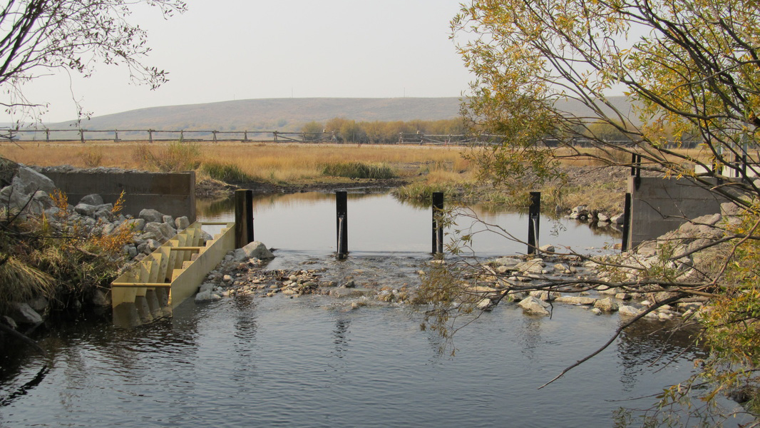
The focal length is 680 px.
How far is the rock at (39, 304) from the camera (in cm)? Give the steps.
Edges: (30, 299), (43, 312)
Physical span ~ 26.3 cm
Apparent span = sqrt((43 - 30)**2 + (312 - 299)**2) = 18 px
Distance from the camera = focal length * physical span / apparent span = 680 * 26.3 / 18 = 993.6 cm
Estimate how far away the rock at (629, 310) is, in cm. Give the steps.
Edges: (618, 308), (641, 312)
Physical span ~ 35.1 cm
Apparent span = sqrt((641 - 618)**2 + (312 - 308)**2) = 23 px
Distance from the camera = focal length * physical span / apparent span = 680 * 35.1 / 23 = 1037.7 cm
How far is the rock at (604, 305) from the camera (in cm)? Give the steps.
Edges: (593, 305), (618, 304)
Physical span ~ 38.5 cm
Apparent span = sqrt((618 - 593)**2 + (305 - 304)**2) = 25 px
Distance from the camera = focal length * physical span / apparent span = 680 * 38.5 / 25 = 1047.2 cm
